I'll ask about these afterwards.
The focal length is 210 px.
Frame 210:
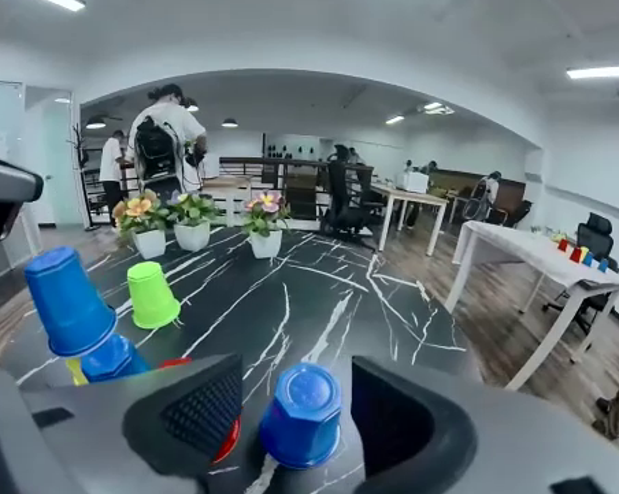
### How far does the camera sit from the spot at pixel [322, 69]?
Depth: 2.01 metres.

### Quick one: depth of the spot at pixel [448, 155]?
I'd say 4.40 metres.

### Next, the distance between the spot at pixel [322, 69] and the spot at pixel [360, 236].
I'd say 2.12 metres.

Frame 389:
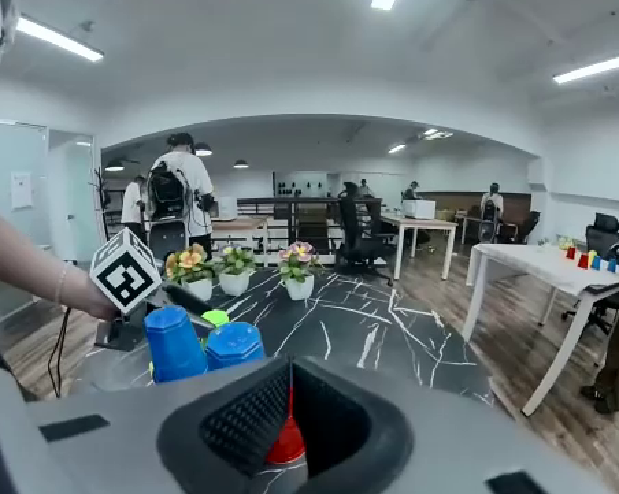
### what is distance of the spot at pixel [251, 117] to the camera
I'd say 2.34 metres.

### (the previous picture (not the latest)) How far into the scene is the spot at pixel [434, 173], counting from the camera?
That's 4.89 metres.

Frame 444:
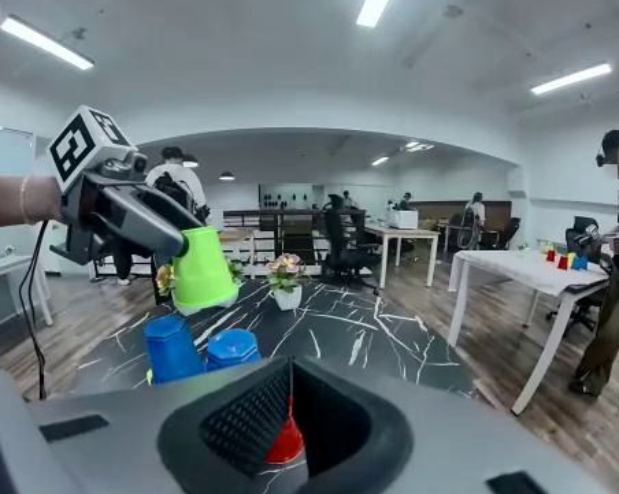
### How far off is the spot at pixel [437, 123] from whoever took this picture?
Close to 2.69 metres.

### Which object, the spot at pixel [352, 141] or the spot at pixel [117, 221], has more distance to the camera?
My answer is the spot at pixel [352, 141].

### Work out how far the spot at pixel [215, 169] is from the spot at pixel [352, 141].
The distance is about 3.37 metres.

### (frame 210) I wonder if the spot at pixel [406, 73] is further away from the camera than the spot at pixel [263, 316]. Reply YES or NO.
YES

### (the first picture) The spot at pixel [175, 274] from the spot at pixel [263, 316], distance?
That's roughly 0.22 metres.

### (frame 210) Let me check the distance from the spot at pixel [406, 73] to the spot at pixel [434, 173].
Best guess: 3.48 metres.

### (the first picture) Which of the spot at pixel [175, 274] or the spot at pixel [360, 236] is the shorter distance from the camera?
The spot at pixel [175, 274] is closest.

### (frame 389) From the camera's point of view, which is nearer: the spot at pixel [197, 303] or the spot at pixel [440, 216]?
It looks like the spot at pixel [197, 303] is nearer.

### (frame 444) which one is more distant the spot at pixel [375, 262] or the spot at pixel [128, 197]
The spot at pixel [375, 262].

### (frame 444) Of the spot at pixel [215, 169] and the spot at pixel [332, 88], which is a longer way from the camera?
The spot at pixel [215, 169], I'd say.

